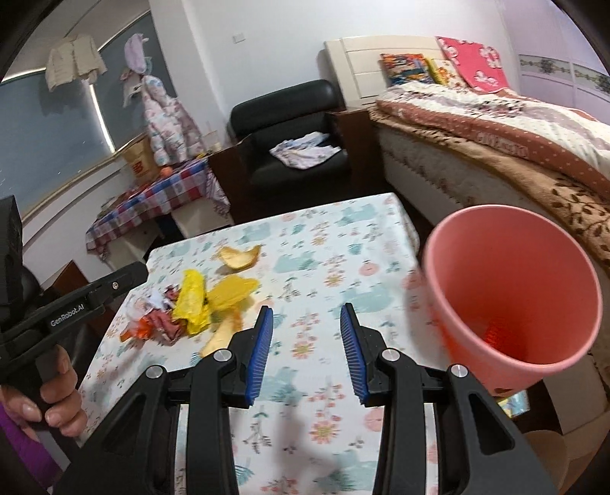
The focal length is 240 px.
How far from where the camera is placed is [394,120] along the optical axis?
3.124ft

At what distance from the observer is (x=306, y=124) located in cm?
146.1

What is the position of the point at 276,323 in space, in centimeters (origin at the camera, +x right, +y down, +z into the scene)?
(-3.2, 7.8, 24.5)

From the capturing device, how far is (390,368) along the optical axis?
0.231 ft

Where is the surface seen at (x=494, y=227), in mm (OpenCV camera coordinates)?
(247, -31, 234)

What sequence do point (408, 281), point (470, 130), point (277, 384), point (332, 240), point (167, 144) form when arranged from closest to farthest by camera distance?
point (277, 384) < point (408, 281) < point (332, 240) < point (470, 130) < point (167, 144)

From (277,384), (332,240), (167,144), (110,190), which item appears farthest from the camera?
(110,190)

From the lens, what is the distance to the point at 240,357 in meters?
0.081

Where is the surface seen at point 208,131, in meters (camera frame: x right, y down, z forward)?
(-0.746, -0.918, 1.524)

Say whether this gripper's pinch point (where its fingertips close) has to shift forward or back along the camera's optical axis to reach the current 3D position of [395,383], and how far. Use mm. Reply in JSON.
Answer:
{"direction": "back", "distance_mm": 66}

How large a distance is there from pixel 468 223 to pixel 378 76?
1.739 m

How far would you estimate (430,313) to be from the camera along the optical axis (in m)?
0.190

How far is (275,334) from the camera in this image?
23.4cm

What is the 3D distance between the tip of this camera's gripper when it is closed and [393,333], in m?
0.109

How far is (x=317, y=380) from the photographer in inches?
7.13

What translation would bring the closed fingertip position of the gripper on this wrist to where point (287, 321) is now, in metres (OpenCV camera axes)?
(-0.021, 0.039, 0.114)

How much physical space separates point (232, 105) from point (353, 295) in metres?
1.895

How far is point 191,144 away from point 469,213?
1.848m

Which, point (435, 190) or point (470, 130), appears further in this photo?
point (435, 190)

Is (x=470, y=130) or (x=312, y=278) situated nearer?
(x=312, y=278)

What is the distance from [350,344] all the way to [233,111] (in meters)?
1.872

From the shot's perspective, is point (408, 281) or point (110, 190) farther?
point (110, 190)

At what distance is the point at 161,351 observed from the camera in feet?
0.814

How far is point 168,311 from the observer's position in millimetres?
267

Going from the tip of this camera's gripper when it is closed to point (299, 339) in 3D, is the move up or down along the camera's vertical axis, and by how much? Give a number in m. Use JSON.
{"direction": "down", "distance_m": 0.050}

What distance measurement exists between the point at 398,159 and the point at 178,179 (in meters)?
1.210

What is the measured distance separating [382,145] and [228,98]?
1.274m
